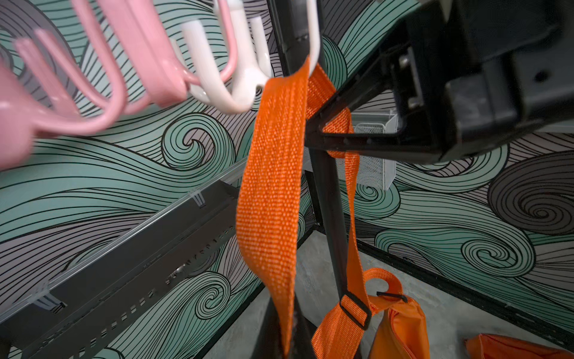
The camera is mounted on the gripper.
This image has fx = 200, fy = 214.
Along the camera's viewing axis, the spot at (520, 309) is 48.8 cm out.
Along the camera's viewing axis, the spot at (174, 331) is 53.3 cm out.
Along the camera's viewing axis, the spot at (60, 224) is 34.8 cm out.
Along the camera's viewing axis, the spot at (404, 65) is 10.1 cm out.
